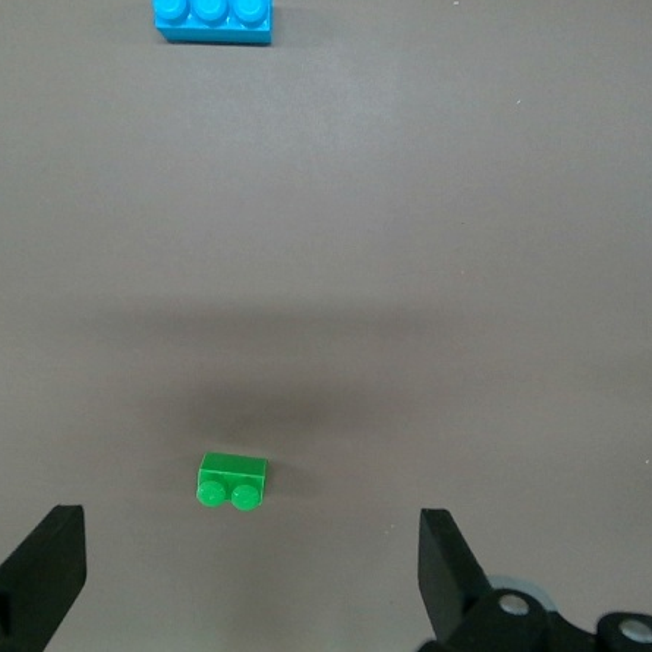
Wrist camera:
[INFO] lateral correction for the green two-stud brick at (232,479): Left
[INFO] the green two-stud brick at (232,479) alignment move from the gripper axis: Left 4 centimeters, down 13 centimeters
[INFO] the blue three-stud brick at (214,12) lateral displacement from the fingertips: Left 5 centimeters
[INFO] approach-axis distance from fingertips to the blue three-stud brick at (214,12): 30 centimeters
